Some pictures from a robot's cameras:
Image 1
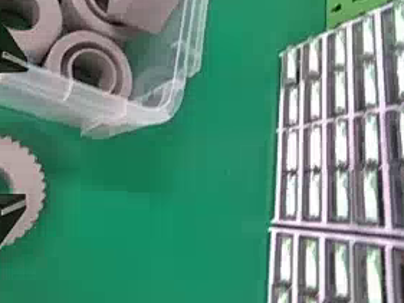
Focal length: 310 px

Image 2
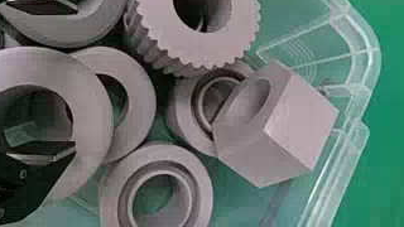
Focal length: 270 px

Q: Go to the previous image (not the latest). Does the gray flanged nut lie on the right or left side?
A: left
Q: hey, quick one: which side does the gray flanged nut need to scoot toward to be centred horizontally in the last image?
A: left
